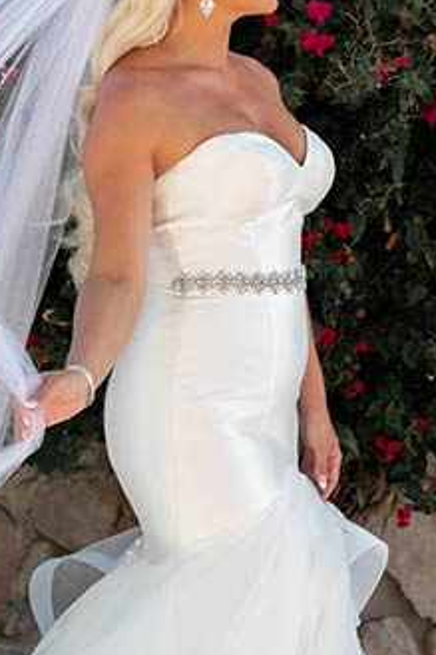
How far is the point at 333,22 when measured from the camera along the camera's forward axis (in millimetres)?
4114

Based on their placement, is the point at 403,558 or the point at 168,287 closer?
the point at 168,287

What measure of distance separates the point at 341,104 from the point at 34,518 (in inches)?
51.8

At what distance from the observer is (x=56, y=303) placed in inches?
167

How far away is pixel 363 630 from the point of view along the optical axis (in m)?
4.63

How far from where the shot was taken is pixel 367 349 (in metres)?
4.43

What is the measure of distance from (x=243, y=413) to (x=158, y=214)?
0.38m

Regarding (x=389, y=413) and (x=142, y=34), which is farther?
(x=389, y=413)

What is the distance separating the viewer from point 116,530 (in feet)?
14.8

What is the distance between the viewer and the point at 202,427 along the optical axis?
3.05 meters

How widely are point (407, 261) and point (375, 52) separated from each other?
23.6 inches

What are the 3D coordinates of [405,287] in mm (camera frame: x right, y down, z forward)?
(460, -98, 4360)

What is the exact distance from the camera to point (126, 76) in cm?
308

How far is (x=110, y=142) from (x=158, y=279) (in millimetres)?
257

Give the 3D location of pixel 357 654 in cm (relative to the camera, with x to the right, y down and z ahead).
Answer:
(24, 56, 305)

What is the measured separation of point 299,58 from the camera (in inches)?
161

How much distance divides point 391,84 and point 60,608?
1420 mm

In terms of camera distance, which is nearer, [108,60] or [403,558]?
[108,60]

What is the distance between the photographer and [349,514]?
15.2 ft

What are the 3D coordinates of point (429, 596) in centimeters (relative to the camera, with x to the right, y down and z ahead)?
(55, 70, 463)

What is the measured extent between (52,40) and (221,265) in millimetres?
515
